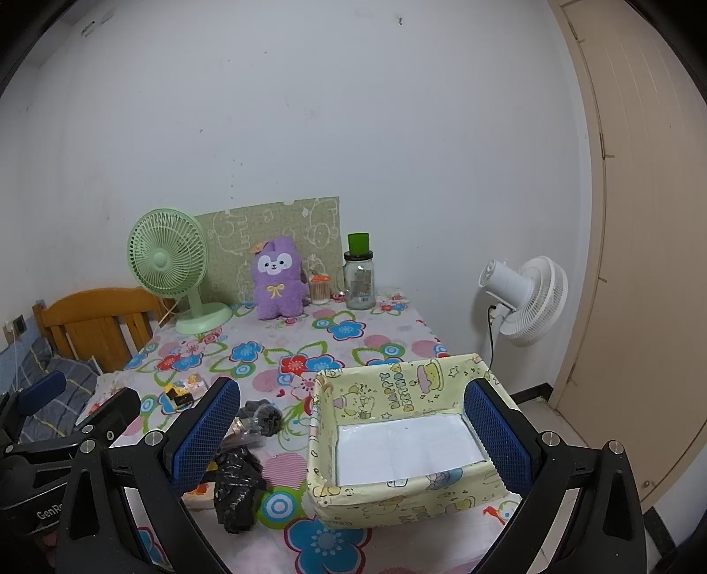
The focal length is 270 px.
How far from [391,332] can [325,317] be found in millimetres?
176

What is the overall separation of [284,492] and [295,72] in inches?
36.76

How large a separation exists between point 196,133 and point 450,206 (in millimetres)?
804

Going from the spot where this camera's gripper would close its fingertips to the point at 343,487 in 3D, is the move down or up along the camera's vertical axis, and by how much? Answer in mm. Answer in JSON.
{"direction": "down", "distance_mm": 96}

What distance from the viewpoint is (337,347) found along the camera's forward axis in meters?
0.535

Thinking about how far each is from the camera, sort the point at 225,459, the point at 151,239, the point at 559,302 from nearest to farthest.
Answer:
the point at 225,459 → the point at 151,239 → the point at 559,302

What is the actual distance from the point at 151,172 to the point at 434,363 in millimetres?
910

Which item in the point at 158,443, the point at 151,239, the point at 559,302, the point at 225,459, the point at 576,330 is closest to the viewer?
the point at 158,443

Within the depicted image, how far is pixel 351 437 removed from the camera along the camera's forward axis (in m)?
0.308

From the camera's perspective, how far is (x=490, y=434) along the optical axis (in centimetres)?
8.2

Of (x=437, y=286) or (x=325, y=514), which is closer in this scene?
(x=325, y=514)

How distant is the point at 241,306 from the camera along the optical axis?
774 millimetres

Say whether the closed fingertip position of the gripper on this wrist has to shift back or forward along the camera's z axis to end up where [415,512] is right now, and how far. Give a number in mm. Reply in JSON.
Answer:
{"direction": "forward", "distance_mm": 54}

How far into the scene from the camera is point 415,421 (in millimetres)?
323

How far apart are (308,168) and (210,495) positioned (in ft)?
2.459

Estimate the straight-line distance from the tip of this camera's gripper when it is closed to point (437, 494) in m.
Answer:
0.142

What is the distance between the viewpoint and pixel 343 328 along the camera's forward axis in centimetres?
60.4

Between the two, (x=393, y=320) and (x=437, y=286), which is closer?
(x=393, y=320)

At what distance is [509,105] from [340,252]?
2.642ft

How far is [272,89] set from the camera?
0.575 meters

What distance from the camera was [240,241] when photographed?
2.406 ft

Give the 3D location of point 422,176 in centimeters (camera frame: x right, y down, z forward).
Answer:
(21.0, -37.2, 72.2)

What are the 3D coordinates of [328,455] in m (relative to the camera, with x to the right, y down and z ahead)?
(-0.022, 0.145, 0.230)

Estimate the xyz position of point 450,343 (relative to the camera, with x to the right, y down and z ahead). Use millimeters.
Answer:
(360, 149, 944)

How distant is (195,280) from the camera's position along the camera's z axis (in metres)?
0.564

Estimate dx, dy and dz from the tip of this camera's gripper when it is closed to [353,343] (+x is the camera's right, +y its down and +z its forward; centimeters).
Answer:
(0.3, 4.5, 41.8)

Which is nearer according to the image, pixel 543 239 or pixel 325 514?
pixel 325 514
